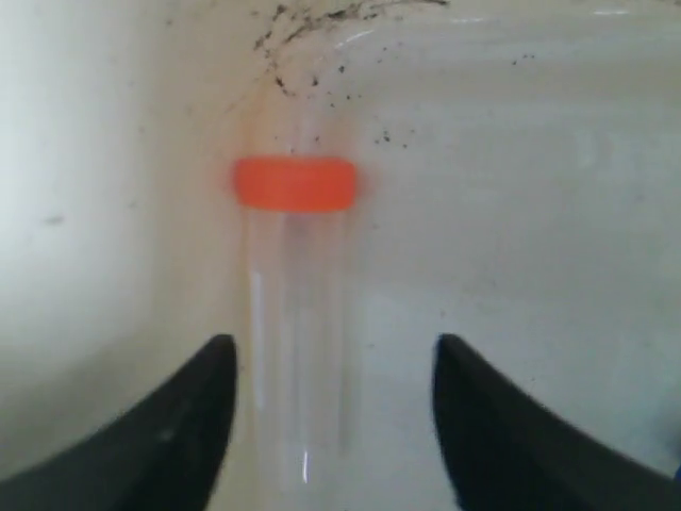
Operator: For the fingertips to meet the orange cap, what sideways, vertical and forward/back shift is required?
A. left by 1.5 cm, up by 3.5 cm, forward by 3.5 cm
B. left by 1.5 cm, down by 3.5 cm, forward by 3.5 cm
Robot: A
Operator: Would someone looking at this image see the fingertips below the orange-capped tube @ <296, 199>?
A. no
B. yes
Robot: B
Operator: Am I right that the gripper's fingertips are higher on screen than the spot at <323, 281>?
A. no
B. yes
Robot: A
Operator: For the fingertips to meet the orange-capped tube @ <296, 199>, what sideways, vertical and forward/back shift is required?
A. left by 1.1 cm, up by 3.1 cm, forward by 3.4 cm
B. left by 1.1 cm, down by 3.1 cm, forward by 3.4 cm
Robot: A
